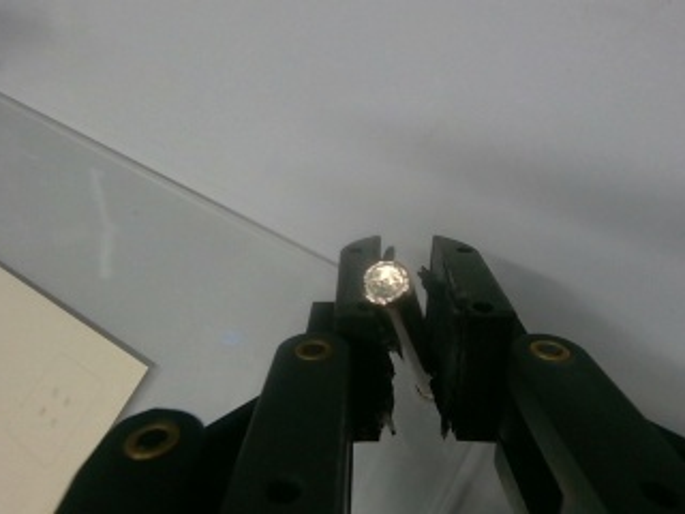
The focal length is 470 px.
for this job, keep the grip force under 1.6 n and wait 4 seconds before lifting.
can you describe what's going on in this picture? two dark gripper fingers are around a small pin-like piece with a shiny, sparkly round head and a thin pale stem. they're over a plain greyish-white surface, with a clear sheet and the corner of a cream board off to the left.
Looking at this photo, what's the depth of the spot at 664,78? The camera sees the spot at 664,78 at a depth of 134 mm.
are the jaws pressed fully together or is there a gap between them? there's a gap between them.
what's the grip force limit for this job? the grip force should stay under 1.6 n.
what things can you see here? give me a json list ["black gripper fingers", "small pin with a shiny round head", "clear sheet", "cream board", "greyish-white surface"]
